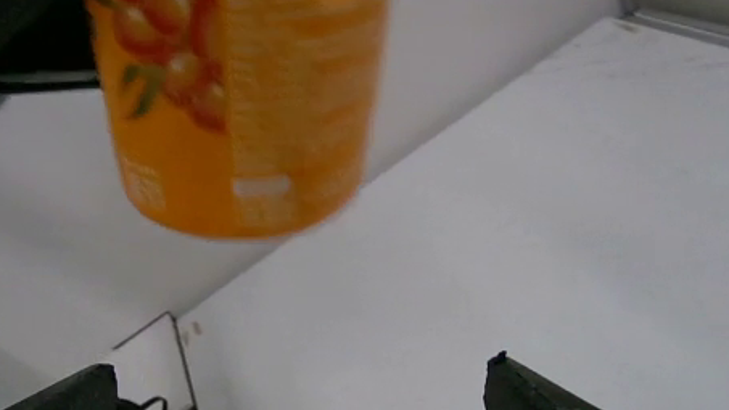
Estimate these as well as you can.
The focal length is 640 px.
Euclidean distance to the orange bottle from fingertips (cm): 5.1
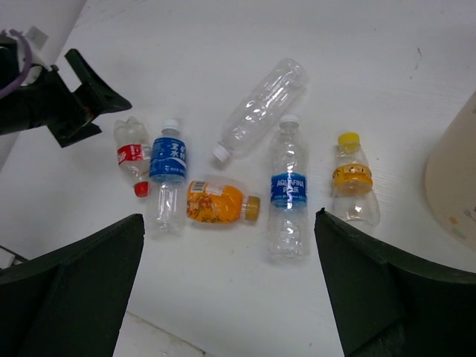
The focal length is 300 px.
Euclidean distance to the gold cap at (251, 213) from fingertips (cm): 31.5
